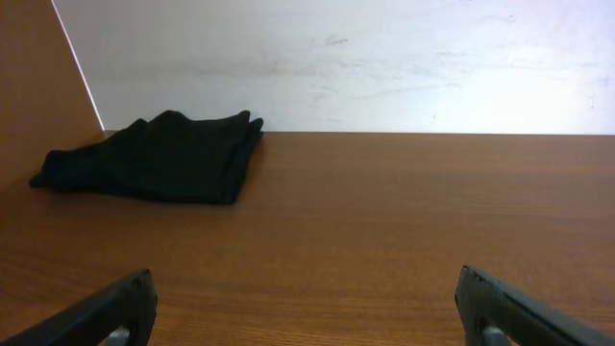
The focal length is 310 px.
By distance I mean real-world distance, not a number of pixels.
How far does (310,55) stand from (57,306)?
0.499 m

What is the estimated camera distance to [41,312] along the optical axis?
0.291 meters

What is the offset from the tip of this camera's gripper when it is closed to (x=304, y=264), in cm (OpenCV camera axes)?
(-0.4, 6.2, 23.5)

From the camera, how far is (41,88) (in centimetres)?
56.6

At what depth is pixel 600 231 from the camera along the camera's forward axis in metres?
0.351

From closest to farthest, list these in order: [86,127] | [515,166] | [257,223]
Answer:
[257,223]
[515,166]
[86,127]

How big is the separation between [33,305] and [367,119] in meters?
0.546

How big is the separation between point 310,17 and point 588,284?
0.515m

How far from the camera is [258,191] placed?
0.454 meters

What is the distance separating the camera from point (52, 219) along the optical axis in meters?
0.417

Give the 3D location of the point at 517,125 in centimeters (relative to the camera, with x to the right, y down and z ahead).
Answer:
(39.1, -9.1, 57.9)

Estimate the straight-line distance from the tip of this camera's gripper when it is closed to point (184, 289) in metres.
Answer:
0.258

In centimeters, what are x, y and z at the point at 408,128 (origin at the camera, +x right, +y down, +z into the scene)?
(19.6, -8.9, 61.0)

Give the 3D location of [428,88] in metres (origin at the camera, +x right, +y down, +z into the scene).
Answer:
(0.217, -0.155, 0.567)

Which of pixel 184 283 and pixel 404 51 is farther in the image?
pixel 404 51

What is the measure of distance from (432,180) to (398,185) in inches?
2.17

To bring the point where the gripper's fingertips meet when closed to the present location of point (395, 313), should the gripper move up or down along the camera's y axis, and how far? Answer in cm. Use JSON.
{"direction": "down", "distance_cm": 9.0}

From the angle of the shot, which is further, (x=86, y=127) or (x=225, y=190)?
(x=86, y=127)

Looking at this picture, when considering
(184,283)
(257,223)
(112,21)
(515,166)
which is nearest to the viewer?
(184,283)

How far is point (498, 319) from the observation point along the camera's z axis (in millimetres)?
77

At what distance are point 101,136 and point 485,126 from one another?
2.609 feet

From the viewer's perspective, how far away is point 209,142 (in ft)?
1.743

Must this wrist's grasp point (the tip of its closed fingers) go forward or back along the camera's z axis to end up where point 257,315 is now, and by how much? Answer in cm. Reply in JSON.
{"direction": "forward", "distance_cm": 18.4}

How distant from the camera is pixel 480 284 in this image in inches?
3.30

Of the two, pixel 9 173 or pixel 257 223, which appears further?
pixel 9 173

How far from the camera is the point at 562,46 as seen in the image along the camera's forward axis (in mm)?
506
